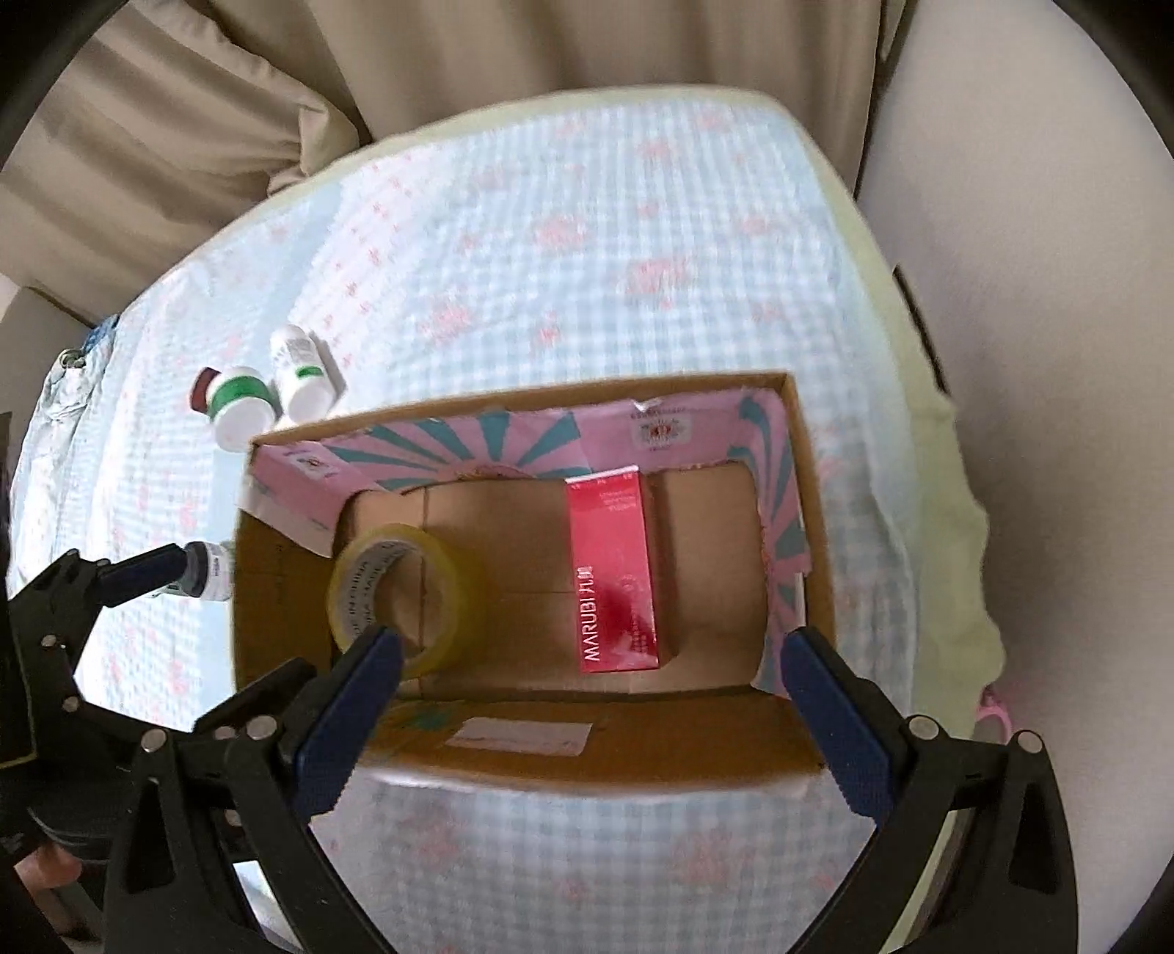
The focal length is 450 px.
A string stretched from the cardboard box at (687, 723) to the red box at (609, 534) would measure 111 millimeters.
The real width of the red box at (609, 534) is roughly 41 millimeters.
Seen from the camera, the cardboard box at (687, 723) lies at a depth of 208 millimeters.
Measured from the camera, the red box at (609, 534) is 244 millimeters away.
